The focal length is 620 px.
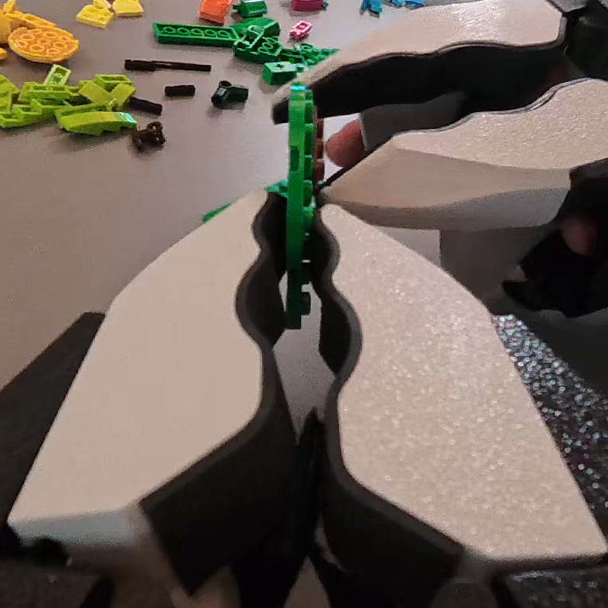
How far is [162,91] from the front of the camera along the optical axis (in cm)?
30.5

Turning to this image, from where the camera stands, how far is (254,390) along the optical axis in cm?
8.3

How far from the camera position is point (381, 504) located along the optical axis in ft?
0.229

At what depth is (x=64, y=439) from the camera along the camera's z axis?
75 mm

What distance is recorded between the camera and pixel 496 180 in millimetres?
136

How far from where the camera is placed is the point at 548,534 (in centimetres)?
6.7
